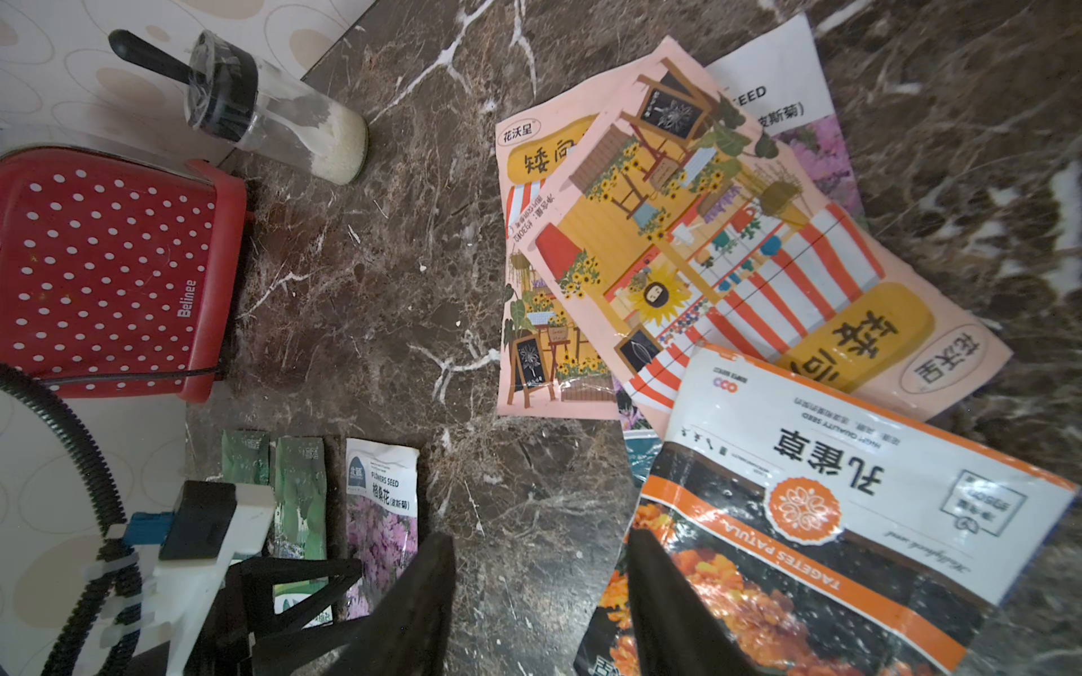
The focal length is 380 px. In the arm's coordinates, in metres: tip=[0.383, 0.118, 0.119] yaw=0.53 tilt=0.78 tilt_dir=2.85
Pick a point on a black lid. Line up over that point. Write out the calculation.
Black lid: pixel (223, 85)
Going straight down, the gripper lands at: (651, 474)
Gap right in the image ≈ -0.259 m
Gap up in the image ≈ 0.219 m
Image right, in the arm's axes = (cos(yaw), sin(yaw)) = (cos(0.53), sin(0.53)) = (0.863, 0.506)
Image up, in the arm's axes = (-sin(yaw), cos(yaw)) = (-0.506, 0.863)
Move = gap right · image right + gap up · image up = -0.259 · (0.863, 0.506) + 0.219 · (-0.506, 0.863) = (-0.334, 0.058) m
Target = tip + move = (0.383, 0.118) + (-0.334, 0.058) = (0.049, 0.176) m
Distance to move = √((-0.334)² + 0.058²) = 0.339 m
Lined up to begin with (within 0.02 m)? 0.339 ≥ 0.02, so no
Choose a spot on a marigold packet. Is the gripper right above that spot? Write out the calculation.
Marigold packet: pixel (847, 529)
Going straight down, the gripper lands at: (651, 474)
Gap right in the image ≈ 0.069 m
Gap up in the image ≈ -0.011 m
Image right, in the arm's axes = (cos(yaw), sin(yaw)) = (cos(0.53), sin(0.53)) = (0.863, 0.506)
Image up, in the arm's axes = (-sin(yaw), cos(yaw)) = (-0.506, 0.863)
Move = gap right · image right + gap up · image up = 0.069 · (0.863, 0.506) + (-0.011) · (-0.506, 0.863) = (0.065, 0.025) m
Target = tip + move = (0.383, 0.118) + (0.065, 0.025) = (0.448, 0.143) m
Distance to move = √(0.065² + 0.025²) = 0.070 m
Lined up (within 0.02 m)? 0.070 ≥ 0.02, so no
